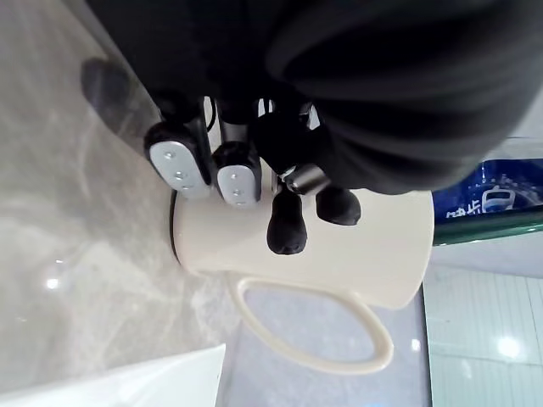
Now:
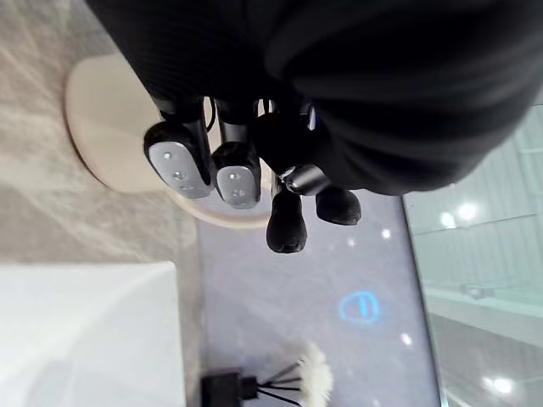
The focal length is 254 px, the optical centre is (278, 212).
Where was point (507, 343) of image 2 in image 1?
out of view
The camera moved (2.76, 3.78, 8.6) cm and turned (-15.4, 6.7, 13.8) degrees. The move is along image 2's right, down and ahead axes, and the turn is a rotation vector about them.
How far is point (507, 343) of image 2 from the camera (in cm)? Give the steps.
Match in image 1: out of view, so can't triangulate
Depth ≈ 32.2 cm
